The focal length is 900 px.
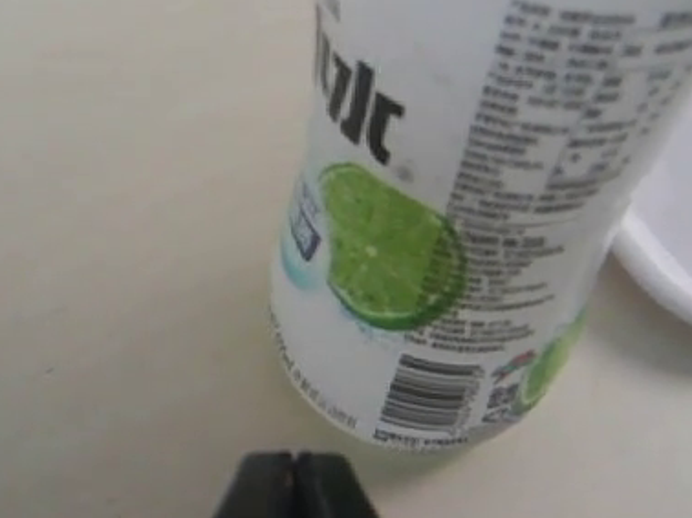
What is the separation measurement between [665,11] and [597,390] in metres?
0.138

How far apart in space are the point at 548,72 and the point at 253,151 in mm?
155

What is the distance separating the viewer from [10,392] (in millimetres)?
204

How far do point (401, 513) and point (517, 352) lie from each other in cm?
5.2

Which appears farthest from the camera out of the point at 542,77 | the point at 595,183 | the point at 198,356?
the point at 198,356

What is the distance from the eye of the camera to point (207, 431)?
20.5cm

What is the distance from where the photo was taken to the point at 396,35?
0.381 ft

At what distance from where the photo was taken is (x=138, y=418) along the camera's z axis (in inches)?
8.05

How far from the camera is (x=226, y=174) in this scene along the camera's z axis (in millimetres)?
250

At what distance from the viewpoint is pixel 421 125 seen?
0.413ft

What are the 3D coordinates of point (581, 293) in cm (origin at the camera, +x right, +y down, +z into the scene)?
(4.4, 0.7, 17.1)

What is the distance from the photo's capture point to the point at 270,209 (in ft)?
0.802

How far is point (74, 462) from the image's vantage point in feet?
0.645

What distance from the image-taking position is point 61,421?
202 mm

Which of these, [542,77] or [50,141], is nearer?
[542,77]

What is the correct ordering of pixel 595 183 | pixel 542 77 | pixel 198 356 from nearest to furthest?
1. pixel 542 77
2. pixel 595 183
3. pixel 198 356

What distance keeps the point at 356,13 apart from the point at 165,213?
13.1cm

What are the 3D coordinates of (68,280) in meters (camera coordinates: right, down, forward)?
(-0.070, 0.006, 0.224)

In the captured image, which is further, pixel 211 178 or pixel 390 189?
pixel 211 178

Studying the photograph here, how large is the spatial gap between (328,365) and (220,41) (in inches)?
5.36

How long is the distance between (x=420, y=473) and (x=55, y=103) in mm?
147

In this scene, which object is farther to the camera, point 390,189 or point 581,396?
point 581,396

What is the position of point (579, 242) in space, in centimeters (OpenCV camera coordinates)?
(3.8, -0.3, 14.9)
